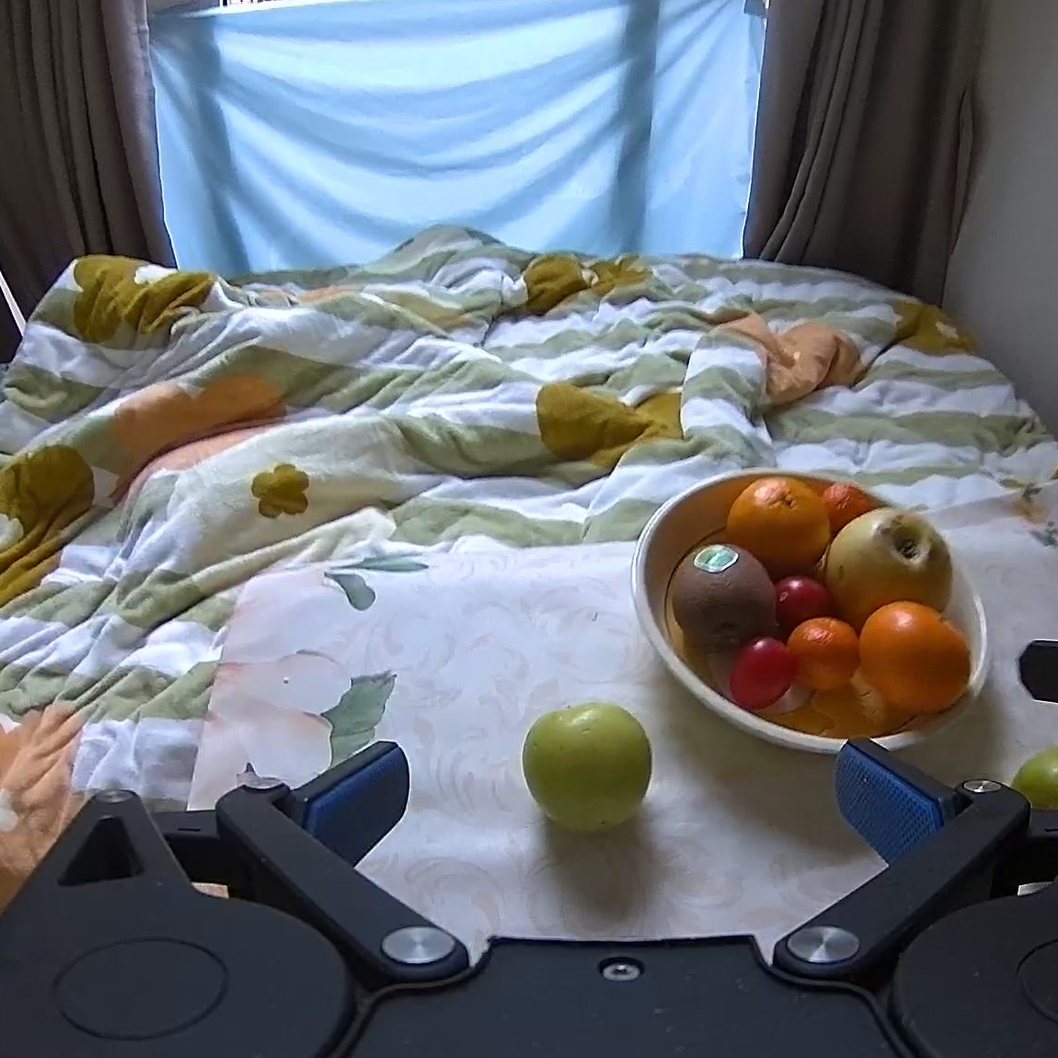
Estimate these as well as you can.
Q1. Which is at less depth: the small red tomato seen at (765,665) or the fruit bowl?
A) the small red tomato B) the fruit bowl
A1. A

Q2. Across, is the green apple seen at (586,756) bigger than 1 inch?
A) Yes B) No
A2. A

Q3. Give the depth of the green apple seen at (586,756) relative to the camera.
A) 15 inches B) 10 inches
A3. B

